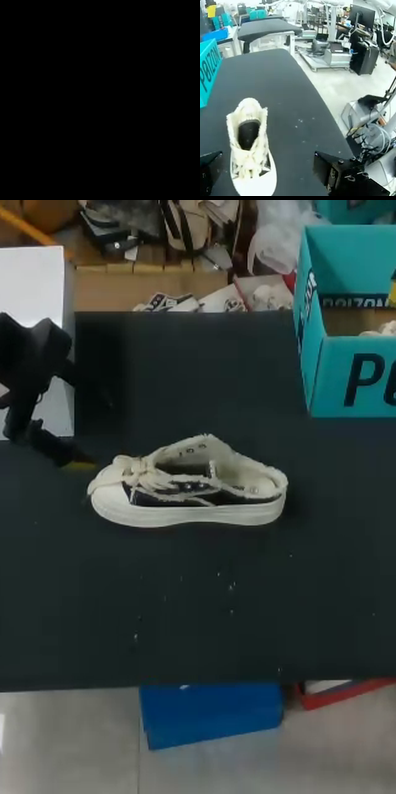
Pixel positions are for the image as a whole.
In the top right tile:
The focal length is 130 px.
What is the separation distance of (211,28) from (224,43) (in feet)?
1.880

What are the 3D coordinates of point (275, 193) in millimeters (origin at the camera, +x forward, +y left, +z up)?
(205, 36, -202)

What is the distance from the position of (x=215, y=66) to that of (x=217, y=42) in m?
0.876

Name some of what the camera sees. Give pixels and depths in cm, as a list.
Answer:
- shoe (249, 153): 18.8 cm

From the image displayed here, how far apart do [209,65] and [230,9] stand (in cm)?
444.1

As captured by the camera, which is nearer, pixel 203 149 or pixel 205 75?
pixel 203 149

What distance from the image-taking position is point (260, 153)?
0.198 metres

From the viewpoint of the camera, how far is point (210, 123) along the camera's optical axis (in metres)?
0.313

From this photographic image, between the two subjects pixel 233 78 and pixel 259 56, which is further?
pixel 259 56

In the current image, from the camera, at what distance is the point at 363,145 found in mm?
943

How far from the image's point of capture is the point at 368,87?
1.836m

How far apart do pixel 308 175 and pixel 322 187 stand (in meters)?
0.046

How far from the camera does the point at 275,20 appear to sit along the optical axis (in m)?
1.841

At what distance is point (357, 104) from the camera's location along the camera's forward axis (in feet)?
3.437

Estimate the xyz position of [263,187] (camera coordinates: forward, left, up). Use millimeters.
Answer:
(179, 54, -163)

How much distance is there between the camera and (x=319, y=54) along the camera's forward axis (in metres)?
2.244

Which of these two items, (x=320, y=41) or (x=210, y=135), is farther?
(x=320, y=41)

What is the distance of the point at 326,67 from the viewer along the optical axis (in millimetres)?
1967
